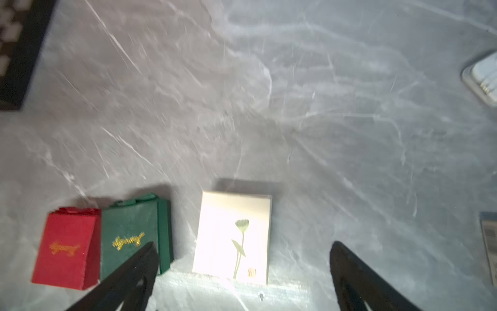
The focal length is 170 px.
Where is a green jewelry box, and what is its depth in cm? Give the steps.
Pixel: (137, 219)
Edges: (101, 237), (171, 234)
Size in pixels = √((171 - 101)² + (237 - 234)²) = 70 px
Physical size ≈ 8.9 cm
Distance = focal length · physical size / size in pixels = 170 · 8.9 / 70 = 21.6 cm
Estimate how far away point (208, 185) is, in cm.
26.2
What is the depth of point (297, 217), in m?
0.24
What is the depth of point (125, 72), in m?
0.33
